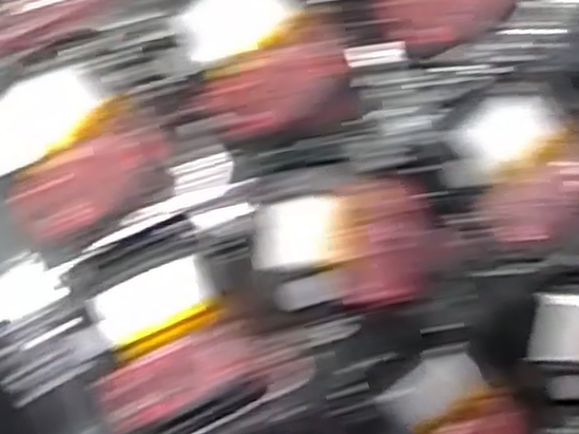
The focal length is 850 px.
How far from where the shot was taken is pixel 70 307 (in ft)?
0.703

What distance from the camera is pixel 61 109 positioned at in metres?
0.203

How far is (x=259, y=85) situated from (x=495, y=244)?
7.2 centimetres

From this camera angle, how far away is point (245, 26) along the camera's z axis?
0.670ft

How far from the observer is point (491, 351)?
21.9cm

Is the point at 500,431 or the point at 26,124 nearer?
the point at 26,124

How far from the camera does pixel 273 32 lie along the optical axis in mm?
205

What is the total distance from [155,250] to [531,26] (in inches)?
4.38

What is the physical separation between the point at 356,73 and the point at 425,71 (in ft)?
0.057

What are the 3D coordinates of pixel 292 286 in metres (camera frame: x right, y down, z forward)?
(0.001, 0.017, 0.213)

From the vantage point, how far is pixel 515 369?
22.1 cm

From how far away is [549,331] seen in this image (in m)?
0.219

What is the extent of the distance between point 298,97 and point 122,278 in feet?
0.205

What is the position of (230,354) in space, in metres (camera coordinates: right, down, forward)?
(-0.014, 0.033, 0.213)

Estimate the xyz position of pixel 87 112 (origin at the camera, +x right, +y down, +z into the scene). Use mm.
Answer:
(-48, -25, 204)

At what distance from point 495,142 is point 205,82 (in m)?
0.075

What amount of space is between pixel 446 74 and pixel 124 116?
0.263ft

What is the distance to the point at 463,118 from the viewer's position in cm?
21.2

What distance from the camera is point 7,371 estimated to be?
0.210m
